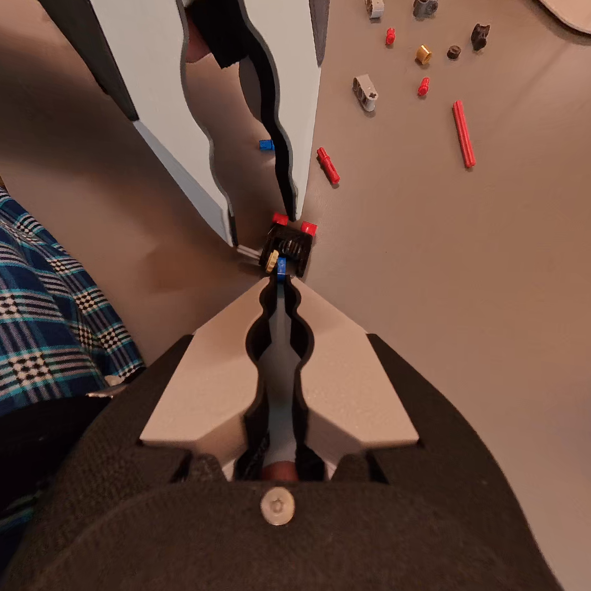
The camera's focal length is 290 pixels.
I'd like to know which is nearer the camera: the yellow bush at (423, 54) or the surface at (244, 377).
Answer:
The surface at (244, 377).
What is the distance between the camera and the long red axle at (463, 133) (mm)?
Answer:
187 mm.
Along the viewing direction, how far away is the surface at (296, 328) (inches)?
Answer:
4.1 in.
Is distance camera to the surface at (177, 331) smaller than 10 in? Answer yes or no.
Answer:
Yes.
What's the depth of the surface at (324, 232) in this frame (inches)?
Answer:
6.6 in.
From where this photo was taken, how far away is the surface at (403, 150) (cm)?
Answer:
18.7 cm.
